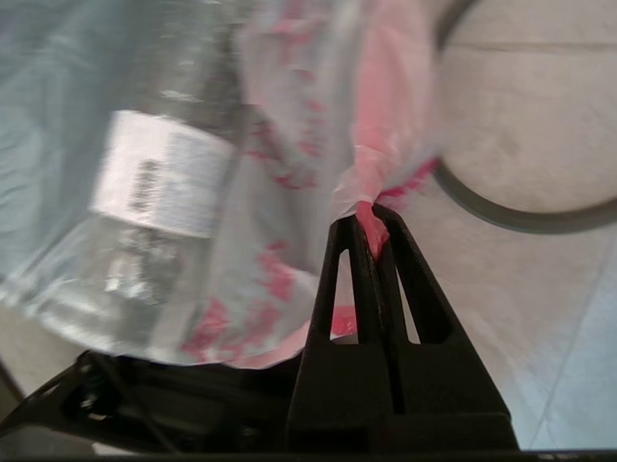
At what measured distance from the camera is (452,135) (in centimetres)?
38.8

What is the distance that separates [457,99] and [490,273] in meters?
0.208

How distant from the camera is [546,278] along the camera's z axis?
448 mm

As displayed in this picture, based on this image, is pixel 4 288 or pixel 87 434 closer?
pixel 4 288

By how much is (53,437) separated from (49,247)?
0.801ft

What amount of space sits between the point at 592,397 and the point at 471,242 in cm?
30.1

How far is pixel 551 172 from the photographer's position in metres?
0.382

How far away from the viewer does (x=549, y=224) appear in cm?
40.7

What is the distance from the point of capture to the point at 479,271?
0.467 metres

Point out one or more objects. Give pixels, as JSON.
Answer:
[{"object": "full trash bag", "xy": [178, 193]}]

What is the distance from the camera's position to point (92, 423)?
37.8cm

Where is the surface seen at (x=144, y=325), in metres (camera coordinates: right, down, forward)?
(-0.079, 0.046, 0.204)

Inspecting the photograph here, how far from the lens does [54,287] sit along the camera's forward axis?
0.208 meters

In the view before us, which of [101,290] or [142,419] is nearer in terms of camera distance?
[101,290]

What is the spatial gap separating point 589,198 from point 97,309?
0.425m

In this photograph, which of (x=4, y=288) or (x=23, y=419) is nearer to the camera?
(x=4, y=288)

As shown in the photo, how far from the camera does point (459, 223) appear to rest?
44.1 centimetres

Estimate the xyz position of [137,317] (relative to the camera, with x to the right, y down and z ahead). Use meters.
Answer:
(-0.083, 0.042, 0.205)
